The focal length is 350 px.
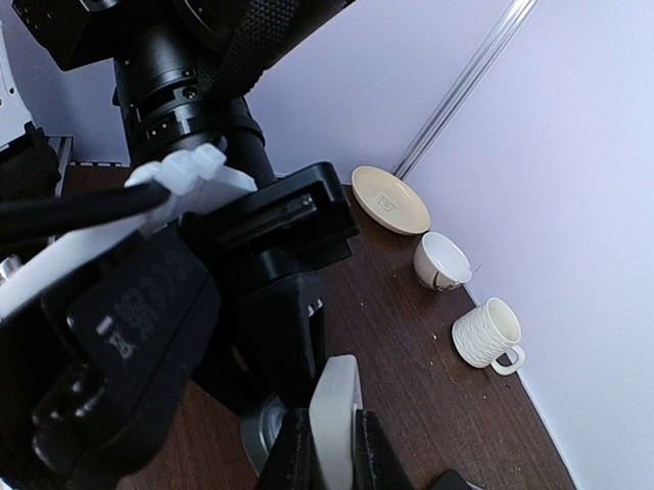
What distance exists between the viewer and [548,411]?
54.0 centimetres

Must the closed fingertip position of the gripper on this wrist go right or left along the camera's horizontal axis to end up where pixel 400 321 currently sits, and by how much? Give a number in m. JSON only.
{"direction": "right", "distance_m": 0.105}

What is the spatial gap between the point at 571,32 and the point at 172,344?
31.51 inches

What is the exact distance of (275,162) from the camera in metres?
0.669

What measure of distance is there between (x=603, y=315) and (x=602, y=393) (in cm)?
14.9

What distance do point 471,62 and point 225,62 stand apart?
0.736 metres

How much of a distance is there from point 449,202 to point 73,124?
2.486ft

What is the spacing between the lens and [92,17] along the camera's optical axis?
0.290 feet

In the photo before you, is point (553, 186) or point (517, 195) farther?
point (517, 195)

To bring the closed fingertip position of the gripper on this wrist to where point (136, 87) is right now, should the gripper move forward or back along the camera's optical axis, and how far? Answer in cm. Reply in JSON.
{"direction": "forward", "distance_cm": 1.8}

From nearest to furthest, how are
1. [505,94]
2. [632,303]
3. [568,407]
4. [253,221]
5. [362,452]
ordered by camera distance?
[362,452] → [253,221] → [632,303] → [568,407] → [505,94]

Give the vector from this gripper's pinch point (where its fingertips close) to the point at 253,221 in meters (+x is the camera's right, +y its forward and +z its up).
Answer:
(-0.025, 0.012, 0.061)

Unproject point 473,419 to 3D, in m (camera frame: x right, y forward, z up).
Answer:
(0.219, 0.457, -0.272)

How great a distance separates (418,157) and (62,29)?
802 mm

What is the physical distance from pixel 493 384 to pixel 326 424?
0.570m

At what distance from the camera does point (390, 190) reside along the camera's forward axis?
2.519ft

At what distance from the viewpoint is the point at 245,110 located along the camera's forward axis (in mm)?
131

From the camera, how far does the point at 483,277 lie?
2.247 feet

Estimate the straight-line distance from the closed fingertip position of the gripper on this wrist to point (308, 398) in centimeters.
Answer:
1.6

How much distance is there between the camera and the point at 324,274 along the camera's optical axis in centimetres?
51.5

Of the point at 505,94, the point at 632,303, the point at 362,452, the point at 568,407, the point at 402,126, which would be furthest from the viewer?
the point at 402,126

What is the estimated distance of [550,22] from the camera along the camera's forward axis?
52.0 cm

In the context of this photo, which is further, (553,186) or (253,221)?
(553,186)

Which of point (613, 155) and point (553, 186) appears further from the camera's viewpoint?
point (553, 186)

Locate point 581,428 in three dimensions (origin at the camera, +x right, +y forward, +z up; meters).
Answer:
(0.482, 0.480, -0.358)

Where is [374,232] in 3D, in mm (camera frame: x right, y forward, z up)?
(81, 655, 20)

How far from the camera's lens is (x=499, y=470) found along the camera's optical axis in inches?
15.99
